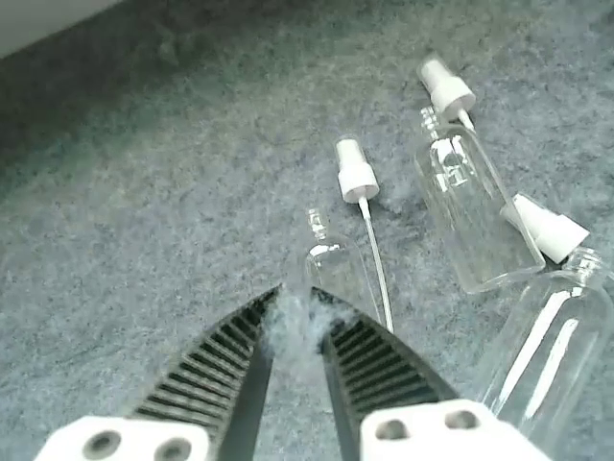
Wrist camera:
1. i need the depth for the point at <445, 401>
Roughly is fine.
0.08 m or so.
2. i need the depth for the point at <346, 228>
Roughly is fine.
0.27 m or so.
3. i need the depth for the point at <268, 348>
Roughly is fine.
0.12 m or so.
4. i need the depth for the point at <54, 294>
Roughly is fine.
0.30 m or so.
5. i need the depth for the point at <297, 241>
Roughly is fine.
0.28 m or so.
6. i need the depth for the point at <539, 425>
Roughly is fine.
0.22 m or so.
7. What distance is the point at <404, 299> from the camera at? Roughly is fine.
It's 0.25 m away.
